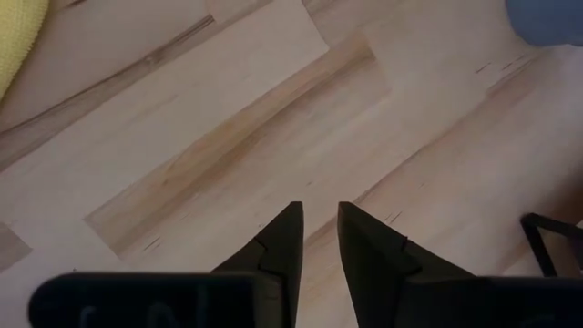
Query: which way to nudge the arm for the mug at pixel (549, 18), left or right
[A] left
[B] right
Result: [B] right
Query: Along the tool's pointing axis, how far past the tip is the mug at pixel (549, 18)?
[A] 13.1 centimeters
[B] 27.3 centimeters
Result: [A] 13.1 centimeters
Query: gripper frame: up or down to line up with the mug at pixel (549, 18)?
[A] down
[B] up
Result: [B] up
